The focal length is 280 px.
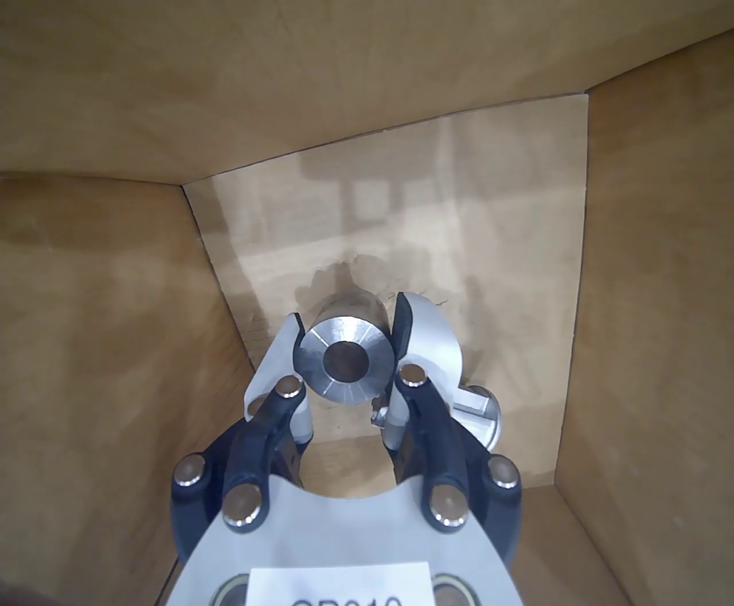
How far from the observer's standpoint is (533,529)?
20.8 cm

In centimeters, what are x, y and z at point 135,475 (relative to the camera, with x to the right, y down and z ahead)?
(-8.1, 6.2, 9.6)

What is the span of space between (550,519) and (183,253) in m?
0.323

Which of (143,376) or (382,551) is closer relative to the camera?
(382,551)

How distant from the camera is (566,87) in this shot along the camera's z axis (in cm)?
11.6

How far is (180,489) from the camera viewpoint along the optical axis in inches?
2.64

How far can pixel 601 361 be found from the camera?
5.91 inches

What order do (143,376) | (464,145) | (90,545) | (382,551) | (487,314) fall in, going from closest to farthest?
(382,551)
(90,545)
(143,376)
(464,145)
(487,314)

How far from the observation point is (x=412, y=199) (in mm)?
151

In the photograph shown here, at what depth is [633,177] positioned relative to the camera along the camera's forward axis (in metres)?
0.110

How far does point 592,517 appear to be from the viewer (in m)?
0.173

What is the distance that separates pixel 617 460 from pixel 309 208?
22.7 centimetres

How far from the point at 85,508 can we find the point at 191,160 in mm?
129

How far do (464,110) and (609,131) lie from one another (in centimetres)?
6.8

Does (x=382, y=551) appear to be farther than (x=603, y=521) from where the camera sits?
No

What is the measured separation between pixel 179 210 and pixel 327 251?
82 millimetres

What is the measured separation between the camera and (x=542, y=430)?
8.20 inches

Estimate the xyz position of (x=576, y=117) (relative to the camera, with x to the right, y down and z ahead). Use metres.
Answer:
(0.113, -0.096, 0.132)

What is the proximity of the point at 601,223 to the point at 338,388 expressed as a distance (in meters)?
0.154

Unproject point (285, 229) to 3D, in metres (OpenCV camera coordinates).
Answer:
(-0.042, -0.041, 0.158)

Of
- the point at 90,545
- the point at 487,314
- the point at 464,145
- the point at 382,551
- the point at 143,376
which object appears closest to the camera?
the point at 382,551

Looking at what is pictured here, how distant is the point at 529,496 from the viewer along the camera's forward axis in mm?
229

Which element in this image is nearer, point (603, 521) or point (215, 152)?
point (215, 152)
